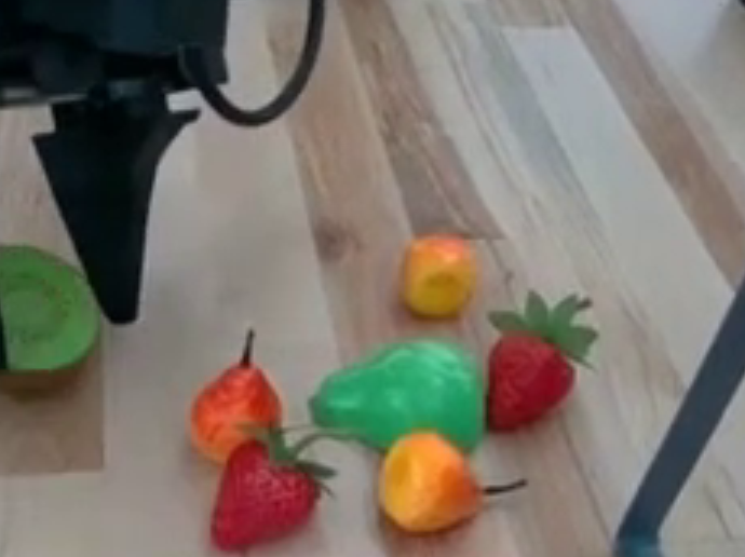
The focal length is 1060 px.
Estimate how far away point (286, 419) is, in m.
0.375
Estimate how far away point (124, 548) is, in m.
0.331
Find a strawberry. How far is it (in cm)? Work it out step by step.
Location: (542, 348)
Edge pixels: (539, 415), (545, 302)
Apparent span = √((545 − 539)² + (415 − 302)²) = 113 px
Physical span ≈ 4.2 cm
Depth = focal length × physical span ÷ apparent span = 1060 × 4.2 ÷ 113 = 39.4 cm
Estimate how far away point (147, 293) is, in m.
0.410
